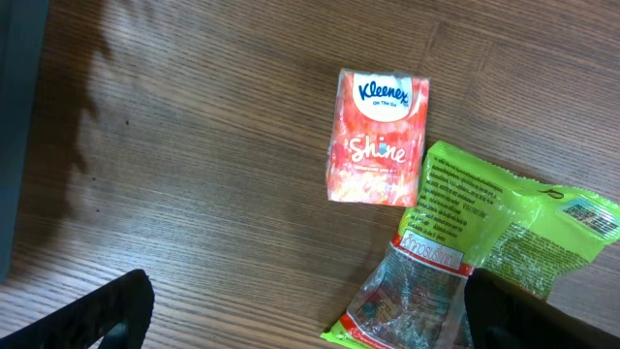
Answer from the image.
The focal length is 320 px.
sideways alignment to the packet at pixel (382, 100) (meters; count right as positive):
0.039
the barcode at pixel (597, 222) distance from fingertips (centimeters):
21.7
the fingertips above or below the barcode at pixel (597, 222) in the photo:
below
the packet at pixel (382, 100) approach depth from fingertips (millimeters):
100
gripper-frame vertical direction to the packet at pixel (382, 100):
up
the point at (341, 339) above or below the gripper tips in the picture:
below
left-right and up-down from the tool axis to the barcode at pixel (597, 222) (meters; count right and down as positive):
[0.188, 0.045]
